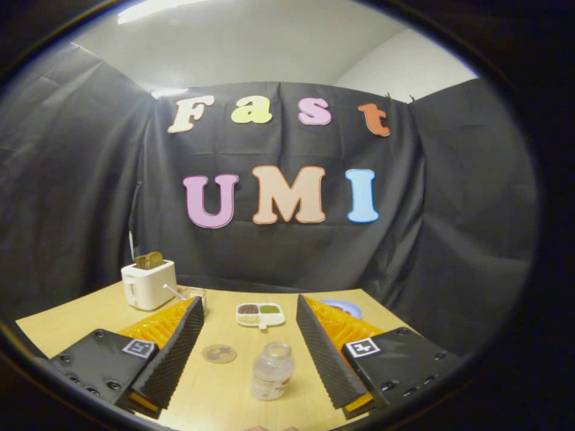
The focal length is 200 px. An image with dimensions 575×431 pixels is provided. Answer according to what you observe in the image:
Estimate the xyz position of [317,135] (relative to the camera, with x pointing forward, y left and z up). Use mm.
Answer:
(978, -174, 493)

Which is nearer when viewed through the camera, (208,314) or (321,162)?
(208,314)

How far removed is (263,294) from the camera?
0.71 m

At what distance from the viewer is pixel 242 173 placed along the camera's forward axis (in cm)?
95.7

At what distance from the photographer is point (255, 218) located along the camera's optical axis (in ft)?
3.07

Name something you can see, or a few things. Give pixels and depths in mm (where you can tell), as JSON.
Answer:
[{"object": "round brown coaster", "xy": [219, 352], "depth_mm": 332}, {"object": "small clear plastic bottle", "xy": [272, 370]}, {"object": "white toaster", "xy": [148, 284], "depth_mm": 470}, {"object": "blue plate", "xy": [344, 307]}, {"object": "clear cup", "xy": [194, 293]}, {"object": "wooden table", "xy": [72, 327]}]

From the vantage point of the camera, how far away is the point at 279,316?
52.4cm

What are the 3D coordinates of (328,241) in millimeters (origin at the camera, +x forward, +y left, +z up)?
(923, -199, -140)

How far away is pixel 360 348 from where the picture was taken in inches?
2.54

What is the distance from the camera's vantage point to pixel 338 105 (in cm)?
101.8

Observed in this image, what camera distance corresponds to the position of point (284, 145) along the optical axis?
97.5 centimetres

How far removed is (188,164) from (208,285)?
777 millimetres

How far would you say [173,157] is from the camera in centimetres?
96.5

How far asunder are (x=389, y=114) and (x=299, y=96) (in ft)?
1.97

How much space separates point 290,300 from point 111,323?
64.2cm

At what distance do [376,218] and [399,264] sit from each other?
29.2 cm

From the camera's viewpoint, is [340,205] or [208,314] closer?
[208,314]

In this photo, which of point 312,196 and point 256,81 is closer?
point 312,196
